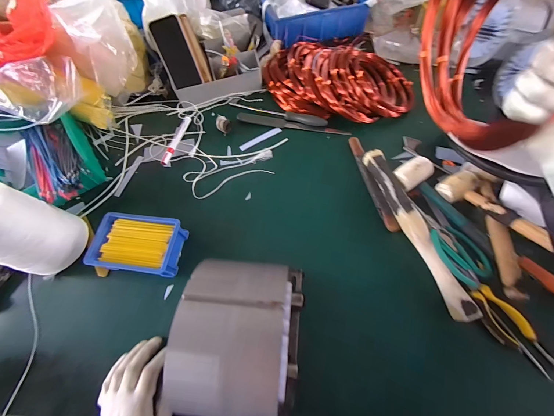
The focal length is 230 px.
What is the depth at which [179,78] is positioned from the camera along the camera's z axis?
1.838 ft

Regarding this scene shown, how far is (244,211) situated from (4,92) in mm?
533

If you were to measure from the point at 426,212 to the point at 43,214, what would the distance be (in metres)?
0.681

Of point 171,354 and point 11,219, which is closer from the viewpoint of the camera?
point 171,354

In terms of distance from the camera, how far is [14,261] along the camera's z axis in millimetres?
359

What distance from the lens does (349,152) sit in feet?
1.737

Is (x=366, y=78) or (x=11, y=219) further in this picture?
(x=366, y=78)

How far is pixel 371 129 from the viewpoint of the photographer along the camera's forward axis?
0.588 metres

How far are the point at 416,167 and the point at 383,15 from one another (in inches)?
20.98

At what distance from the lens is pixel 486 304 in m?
0.361

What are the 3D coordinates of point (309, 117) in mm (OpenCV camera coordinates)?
(79, -219, 562)

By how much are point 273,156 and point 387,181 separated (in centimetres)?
24.6

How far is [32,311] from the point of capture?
1.339 feet

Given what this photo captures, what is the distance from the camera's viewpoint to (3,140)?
487mm

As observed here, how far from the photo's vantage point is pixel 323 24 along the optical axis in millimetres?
668

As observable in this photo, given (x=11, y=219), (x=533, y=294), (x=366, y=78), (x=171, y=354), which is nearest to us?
(x=171, y=354)

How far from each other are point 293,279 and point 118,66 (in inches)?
23.66

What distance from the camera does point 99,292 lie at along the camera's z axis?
0.431 metres

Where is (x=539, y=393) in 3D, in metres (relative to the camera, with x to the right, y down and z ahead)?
(0.358, 0.253, 0.318)

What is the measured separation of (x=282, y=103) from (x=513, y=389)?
689 millimetres

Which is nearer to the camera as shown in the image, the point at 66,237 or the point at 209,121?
the point at 66,237

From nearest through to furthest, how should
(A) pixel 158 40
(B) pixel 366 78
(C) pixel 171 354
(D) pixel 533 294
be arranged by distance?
(C) pixel 171 354, (D) pixel 533 294, (A) pixel 158 40, (B) pixel 366 78

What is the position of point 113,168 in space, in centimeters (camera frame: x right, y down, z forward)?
(-37.8, -9.1, 53.9)
